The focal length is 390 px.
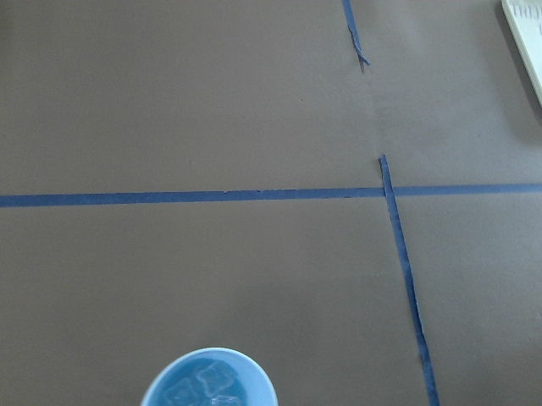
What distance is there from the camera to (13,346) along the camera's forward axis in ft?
0.907

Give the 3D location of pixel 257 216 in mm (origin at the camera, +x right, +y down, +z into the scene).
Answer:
(-13, 10, 353)

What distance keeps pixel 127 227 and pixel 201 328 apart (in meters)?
0.102

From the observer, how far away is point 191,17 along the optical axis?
0.408 meters

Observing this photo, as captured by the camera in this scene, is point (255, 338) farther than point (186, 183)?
No

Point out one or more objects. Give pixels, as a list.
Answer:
- ice [215,373]

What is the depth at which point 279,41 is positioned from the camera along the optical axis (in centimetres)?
42.6

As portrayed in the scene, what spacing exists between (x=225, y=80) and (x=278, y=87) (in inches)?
2.13

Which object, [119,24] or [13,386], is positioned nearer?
[13,386]

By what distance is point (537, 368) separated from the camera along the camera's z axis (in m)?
0.372

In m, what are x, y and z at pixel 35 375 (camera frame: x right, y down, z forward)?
(-0.165, 0.119, 0.274)

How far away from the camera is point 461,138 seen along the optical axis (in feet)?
1.461

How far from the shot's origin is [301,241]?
1.167 feet

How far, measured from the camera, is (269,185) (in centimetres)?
36.7

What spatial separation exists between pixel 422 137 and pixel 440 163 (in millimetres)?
35

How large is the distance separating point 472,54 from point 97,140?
1.486 feet

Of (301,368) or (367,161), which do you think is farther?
(367,161)

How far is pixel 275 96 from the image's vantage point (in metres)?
0.401
